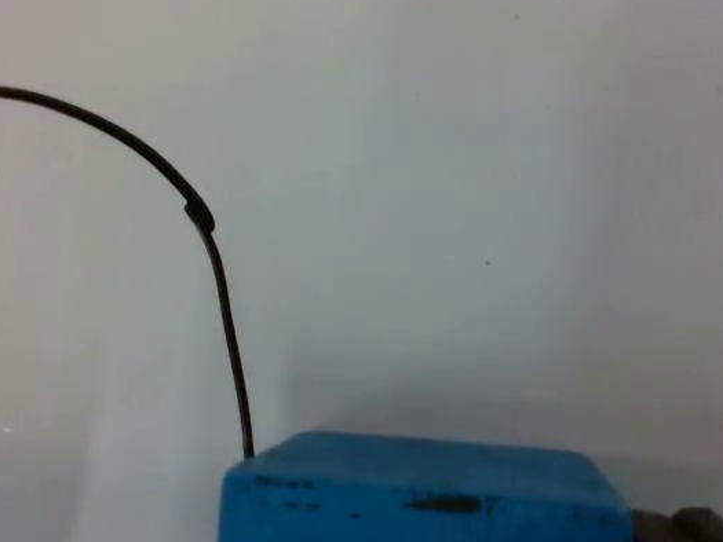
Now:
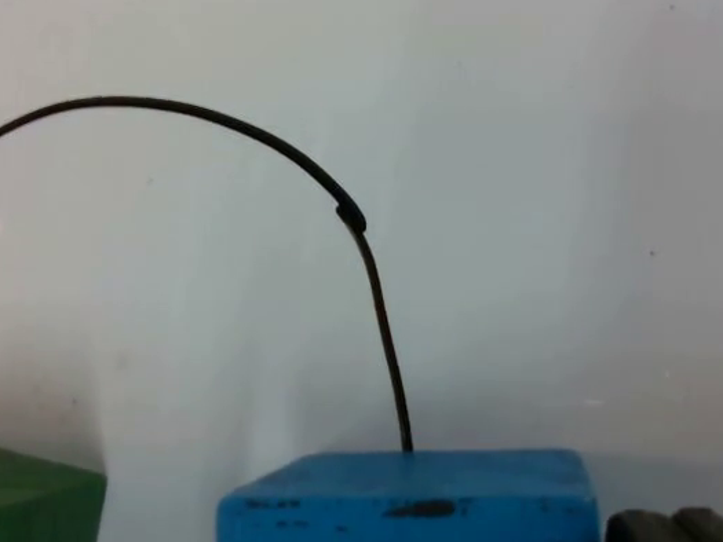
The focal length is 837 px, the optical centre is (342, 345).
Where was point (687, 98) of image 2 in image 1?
[527, 112]
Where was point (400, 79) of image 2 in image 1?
[251, 78]
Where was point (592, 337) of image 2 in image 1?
[430, 346]
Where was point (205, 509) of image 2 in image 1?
[46, 510]
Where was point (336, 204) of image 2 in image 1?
[185, 202]
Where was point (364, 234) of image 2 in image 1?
[212, 233]
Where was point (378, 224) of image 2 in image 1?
[226, 225]
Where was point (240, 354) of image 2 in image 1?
[85, 352]
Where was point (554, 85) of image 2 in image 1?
[401, 93]
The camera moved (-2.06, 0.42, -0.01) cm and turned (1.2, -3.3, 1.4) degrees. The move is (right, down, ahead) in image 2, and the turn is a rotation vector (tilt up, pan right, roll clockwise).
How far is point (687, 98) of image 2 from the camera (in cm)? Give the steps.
Same point in image 1: (527, 112)
Lens distortion: small
Corrected for the turn = (527, 112) rotated by (-1.2, 3.3, -1.4) degrees = (571, 123)
Parallax in x = 571 - 687 = -116 px
Pixels from centre = 571 - 342 = 229 px
Depth = (focal length * move right - pixels from centre * move ahead) / parallax = (837 * (-2.06) - 229 * (-0.01)) / (-116) = (-1724.22 - (-2.29)) / (-116) = -1721.93 / (-116) = 14.8 cm
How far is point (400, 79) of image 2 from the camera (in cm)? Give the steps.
Same point in image 1: (251, 78)
Lens distortion: small
Corrected for the turn = (251, 78) rotated by (-1.2, 3.3, -1.4) degrees = (294, 100)
Parallax in x = 294 - 400 = -106 px
Pixels from centre = 294 - 342 = -48 px
Depth = (focal length * move right - pixels from centre * move ahead) / parallax = (837 * (-2.06) - (-48) * (-0.01)) / (-106) = (-1724.22 - 0.48) / (-106) = -1724.7 / (-106) = 16.3 cm
